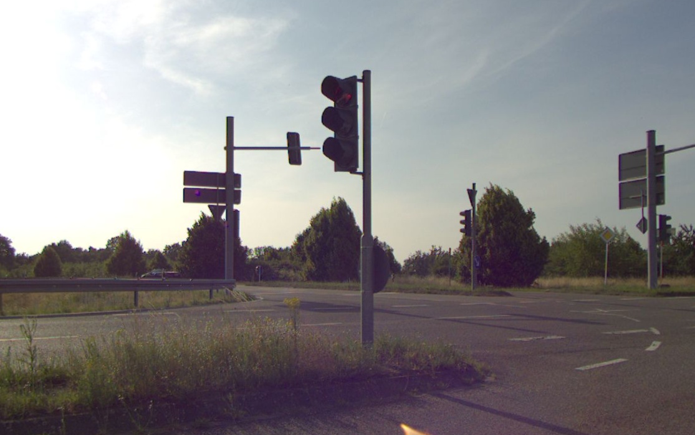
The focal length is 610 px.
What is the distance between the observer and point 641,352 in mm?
10167

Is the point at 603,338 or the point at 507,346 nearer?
the point at 507,346

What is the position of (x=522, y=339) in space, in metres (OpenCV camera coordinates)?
(3.05, 2.08, 11.37)

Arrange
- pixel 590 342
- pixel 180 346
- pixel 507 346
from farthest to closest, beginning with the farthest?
pixel 590 342, pixel 507 346, pixel 180 346

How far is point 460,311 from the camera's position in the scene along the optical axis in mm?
16651

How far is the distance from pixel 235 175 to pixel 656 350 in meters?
18.8

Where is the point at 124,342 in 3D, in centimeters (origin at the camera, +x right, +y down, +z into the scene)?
(-216, 117, 568)

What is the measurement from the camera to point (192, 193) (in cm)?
2529

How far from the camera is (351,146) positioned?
25.4ft

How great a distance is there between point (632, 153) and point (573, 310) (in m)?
17.3

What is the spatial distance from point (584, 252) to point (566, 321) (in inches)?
2153

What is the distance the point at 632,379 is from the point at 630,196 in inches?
1042

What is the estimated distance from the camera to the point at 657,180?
31.2m

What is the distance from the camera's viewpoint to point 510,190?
49.6 m

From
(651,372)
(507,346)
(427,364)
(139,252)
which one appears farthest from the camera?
(139,252)

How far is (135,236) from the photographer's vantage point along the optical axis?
74270 millimetres

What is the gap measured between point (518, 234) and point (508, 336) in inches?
1442

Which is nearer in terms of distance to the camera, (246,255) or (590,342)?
(590,342)

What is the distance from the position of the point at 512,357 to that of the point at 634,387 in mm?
1974

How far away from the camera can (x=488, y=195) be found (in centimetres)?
4941

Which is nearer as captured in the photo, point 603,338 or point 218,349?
point 218,349

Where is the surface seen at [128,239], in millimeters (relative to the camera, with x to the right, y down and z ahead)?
(-27233, 2567, 73307)

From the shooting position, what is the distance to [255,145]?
26.3 metres
